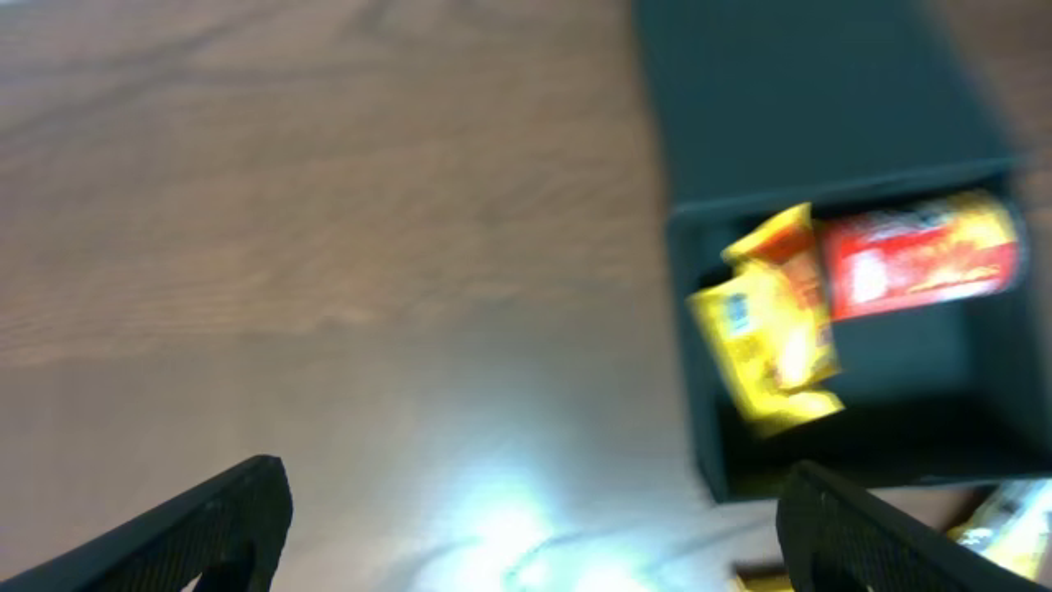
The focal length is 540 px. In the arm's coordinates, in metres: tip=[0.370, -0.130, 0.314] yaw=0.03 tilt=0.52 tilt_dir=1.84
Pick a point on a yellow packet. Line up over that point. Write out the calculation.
Yellow packet: at (779, 247)
Going straight down, the gripper lands at: (583, 361)
Gap right in the picture ≈ 0.127 m
Gap up in the picture ≈ 0.080 m
Picture right, in the arm's axes = (cos(yaw), sin(yaw)) = (cos(0.03), sin(0.03)) = (1.000, 0.030)
Picture up, in the arm's axes = (-sin(yaw), cos(yaw)) = (-0.030, 1.000)
Move = gap right × picture right + gap up × picture up = 0.127 × (1.000, 0.030) + 0.080 × (-0.030, 1.000) = (0.125, 0.084) m
Target = tip + move = (0.370, -0.130) + (0.125, 0.084) = (0.495, -0.046) m
Distance to move = √(0.125² + 0.084²) = 0.151 m
Lined up before the move (within 0.02 m)? 0.151 ≥ 0.02, so no
